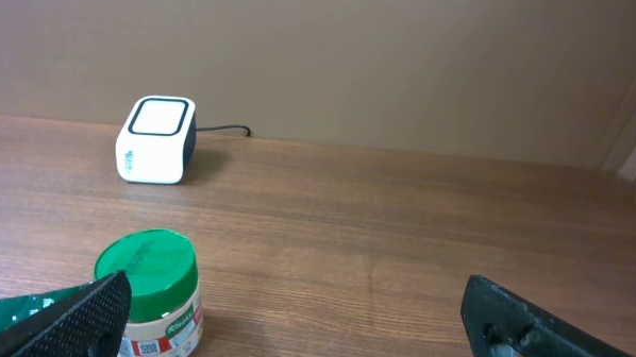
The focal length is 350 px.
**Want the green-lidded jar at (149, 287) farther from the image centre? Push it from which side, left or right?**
right

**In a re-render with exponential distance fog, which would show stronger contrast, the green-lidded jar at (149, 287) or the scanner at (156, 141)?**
the green-lidded jar

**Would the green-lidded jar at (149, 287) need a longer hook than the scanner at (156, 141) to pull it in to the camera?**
no

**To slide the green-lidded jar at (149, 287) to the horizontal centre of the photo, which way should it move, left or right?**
right

